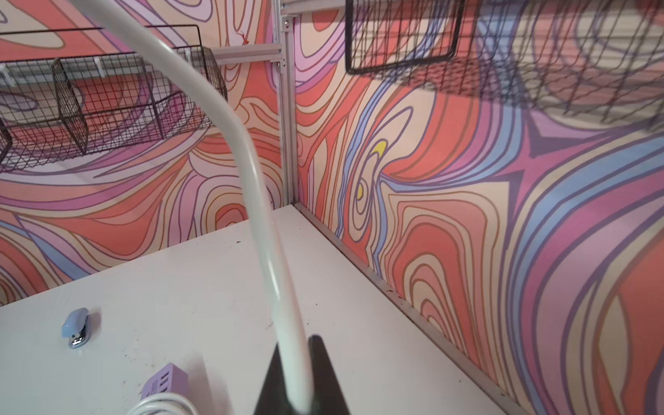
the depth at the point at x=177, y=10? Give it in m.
Roughly 0.479m
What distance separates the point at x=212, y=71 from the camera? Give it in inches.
Roughly 20.7in
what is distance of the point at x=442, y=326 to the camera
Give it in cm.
Roughly 49.6cm
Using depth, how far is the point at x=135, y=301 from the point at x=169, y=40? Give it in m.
Roughly 0.474m
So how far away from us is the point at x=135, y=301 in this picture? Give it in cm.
Roughly 47.3cm
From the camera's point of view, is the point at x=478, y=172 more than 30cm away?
Yes
